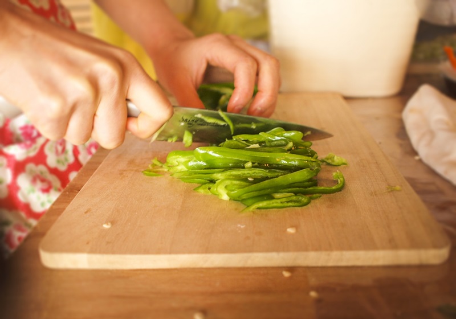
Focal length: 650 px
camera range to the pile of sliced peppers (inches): 23
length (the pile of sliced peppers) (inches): 7
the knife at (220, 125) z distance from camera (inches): 24
